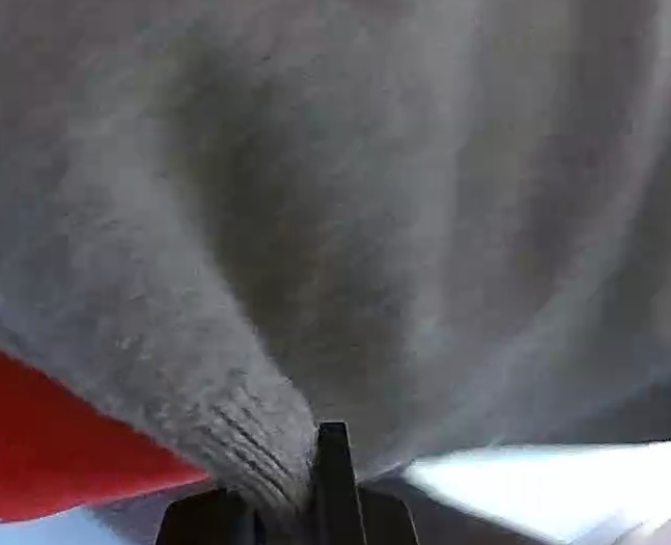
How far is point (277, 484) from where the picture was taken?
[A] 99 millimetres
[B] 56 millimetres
A
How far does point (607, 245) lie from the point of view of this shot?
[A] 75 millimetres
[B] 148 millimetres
B
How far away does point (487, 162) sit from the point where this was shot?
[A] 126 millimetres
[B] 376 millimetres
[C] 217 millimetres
A
